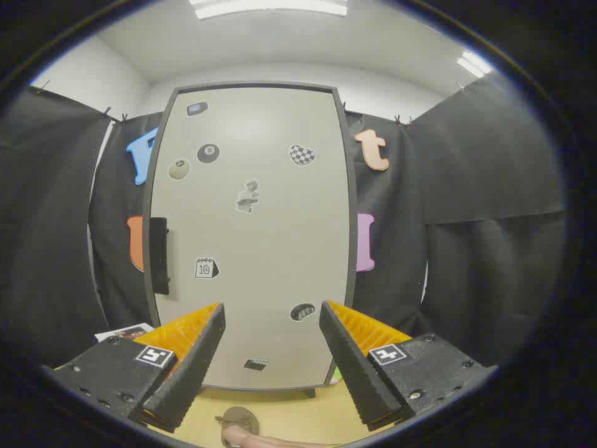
**Question:** I want to know how far the point at <260, 206> is from the camera.
**Answer:** Around 0.323 m.

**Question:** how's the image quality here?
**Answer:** It's evenly lit but a bit soft, with fisheye distortion and dark corners.

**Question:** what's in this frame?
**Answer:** A wide-angle view past two gripper fingers of a pale board with small stickers on it, with dark curtains and colored letters behind.

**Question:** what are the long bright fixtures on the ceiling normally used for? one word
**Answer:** Lighting

**Question:** From where the camera is, is the spot at <157, 263> the more distant one compared to the spot at <132, 200>? (Y/N)
**Answer:** N

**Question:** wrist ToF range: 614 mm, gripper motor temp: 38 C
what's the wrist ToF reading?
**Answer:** The wrist ToF reads 614 mm.

**Question:** Give me the range from the camera to the point at <127, 332>.
**Answer:** The depth is 0.443 m.

